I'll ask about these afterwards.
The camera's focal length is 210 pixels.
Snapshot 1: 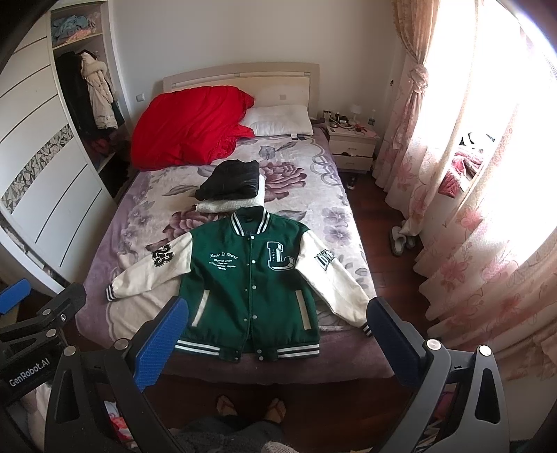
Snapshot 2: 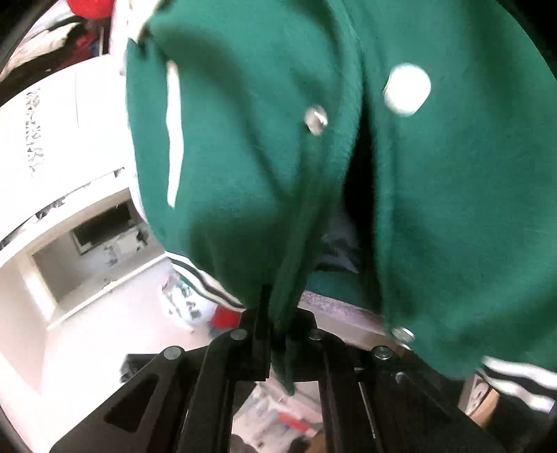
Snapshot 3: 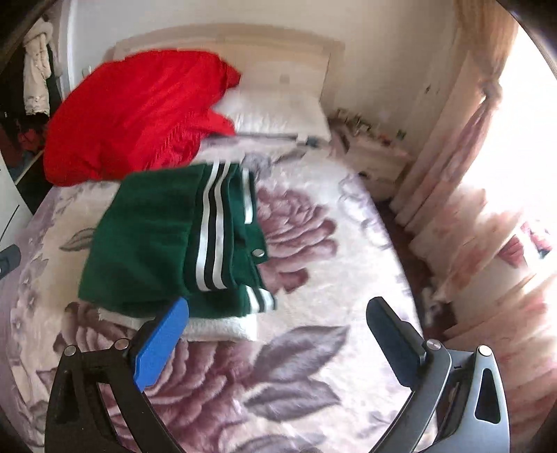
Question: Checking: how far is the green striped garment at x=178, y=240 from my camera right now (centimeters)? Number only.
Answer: 31.8

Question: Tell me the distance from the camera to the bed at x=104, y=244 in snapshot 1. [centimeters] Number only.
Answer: 88.5

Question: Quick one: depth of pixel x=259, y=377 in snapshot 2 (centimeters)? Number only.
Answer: 7.2

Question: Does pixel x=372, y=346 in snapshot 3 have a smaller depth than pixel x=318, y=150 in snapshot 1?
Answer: yes

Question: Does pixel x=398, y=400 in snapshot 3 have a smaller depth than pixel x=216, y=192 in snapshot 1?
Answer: yes

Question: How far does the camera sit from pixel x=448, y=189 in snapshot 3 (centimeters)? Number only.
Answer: 108.1

